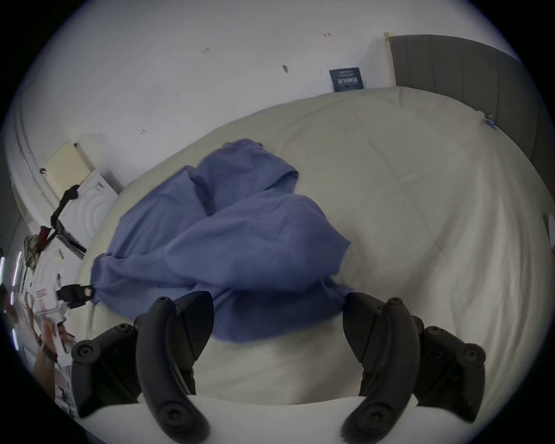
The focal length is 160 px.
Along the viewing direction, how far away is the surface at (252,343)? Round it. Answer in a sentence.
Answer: It's 5 in away.
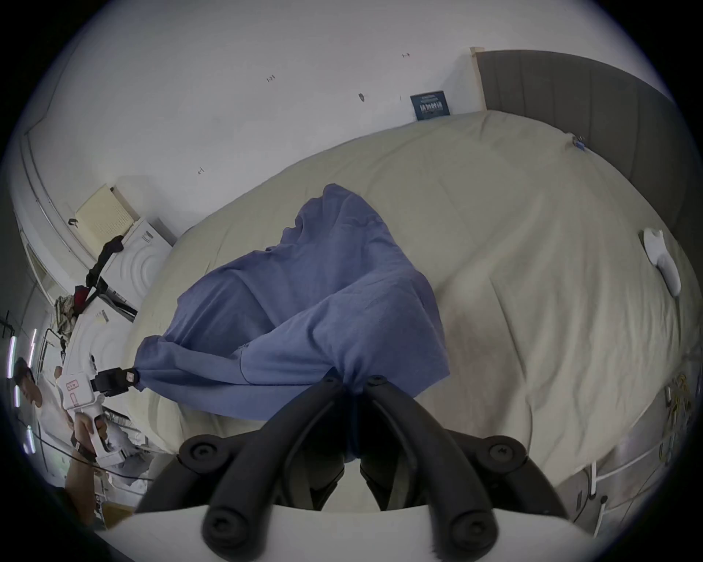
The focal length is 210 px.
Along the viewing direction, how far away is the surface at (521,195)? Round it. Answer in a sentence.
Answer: It's 10 in away.
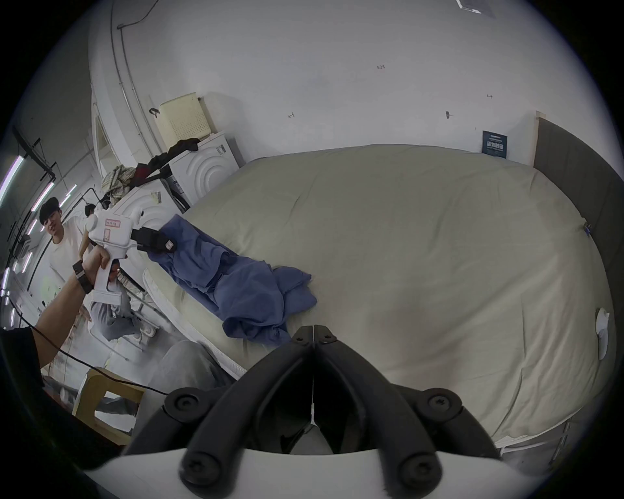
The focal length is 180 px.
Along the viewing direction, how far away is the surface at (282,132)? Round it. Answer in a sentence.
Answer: It's 46 in away.
